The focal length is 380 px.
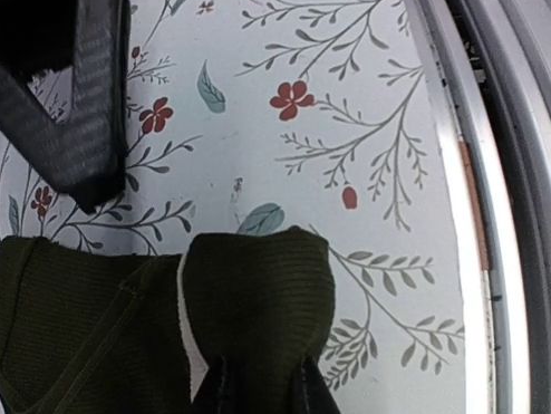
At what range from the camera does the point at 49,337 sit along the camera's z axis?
130 millimetres

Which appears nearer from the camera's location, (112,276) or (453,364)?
(453,364)

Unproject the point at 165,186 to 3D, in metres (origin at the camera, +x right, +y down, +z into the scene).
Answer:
(-0.046, -0.008, 0.153)

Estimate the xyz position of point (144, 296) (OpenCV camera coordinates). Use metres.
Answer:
(-0.045, 0.032, 0.125)

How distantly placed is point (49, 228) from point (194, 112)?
0.090m

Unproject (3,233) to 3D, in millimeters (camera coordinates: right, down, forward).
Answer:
(-143, 17, 166)

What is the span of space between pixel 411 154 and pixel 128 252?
11.8cm

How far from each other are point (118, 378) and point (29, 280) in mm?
63

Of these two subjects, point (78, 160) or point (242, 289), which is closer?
point (78, 160)

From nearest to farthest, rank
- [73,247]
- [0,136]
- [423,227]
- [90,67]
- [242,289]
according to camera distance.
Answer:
[90,67] → [242,289] → [423,227] → [73,247] → [0,136]

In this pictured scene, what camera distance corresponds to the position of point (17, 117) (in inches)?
2.55

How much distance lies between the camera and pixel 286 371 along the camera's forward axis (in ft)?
0.277

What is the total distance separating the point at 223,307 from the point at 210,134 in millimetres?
81

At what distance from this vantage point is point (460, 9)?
0.559ft

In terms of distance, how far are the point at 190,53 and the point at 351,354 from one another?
15.2cm

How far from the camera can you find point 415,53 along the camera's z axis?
0.488 feet

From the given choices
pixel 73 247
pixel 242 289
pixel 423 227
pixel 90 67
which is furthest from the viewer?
pixel 73 247

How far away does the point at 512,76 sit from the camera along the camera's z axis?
13.8cm

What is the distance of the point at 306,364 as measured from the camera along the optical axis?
0.086m

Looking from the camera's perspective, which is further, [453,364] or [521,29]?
[521,29]

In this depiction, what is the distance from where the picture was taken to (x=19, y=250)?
144 millimetres

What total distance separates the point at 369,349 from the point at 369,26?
136mm

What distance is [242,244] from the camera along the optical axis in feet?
0.359
